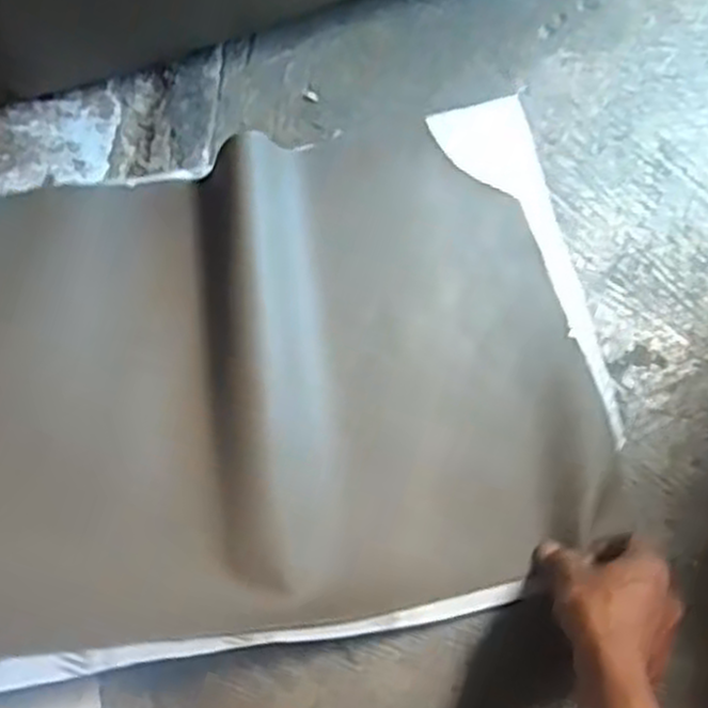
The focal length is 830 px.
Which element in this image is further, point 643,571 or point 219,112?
point 219,112

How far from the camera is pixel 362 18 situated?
78.2cm

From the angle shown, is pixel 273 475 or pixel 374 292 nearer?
pixel 273 475

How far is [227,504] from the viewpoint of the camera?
1.973 feet

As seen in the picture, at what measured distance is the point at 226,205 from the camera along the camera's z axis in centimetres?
67.1

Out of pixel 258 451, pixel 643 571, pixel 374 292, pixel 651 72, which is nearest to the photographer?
pixel 643 571

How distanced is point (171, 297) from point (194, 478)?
14.8 centimetres

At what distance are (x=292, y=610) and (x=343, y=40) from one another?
49.1 centimetres

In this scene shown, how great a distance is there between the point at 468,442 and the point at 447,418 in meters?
0.024

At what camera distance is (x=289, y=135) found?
73.7 cm

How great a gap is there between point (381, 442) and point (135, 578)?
0.692ft

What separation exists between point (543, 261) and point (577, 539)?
0.229 m

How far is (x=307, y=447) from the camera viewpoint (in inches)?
24.14

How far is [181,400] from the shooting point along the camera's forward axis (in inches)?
24.85

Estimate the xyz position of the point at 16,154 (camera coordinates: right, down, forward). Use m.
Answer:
(-0.278, -0.161, 0.681)

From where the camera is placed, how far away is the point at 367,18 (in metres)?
0.782

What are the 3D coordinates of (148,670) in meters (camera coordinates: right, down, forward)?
(-0.149, 0.231, 0.564)

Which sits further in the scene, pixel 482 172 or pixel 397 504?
pixel 482 172

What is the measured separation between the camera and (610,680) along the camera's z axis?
1.541 ft

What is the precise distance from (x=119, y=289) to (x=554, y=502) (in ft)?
1.231

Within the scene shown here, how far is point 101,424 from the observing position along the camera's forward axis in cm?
62.6

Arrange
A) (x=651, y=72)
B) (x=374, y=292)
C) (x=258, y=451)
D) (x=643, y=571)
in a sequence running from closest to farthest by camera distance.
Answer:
(x=643, y=571), (x=258, y=451), (x=374, y=292), (x=651, y=72)

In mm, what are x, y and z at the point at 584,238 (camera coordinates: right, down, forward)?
(184, -88, 736)
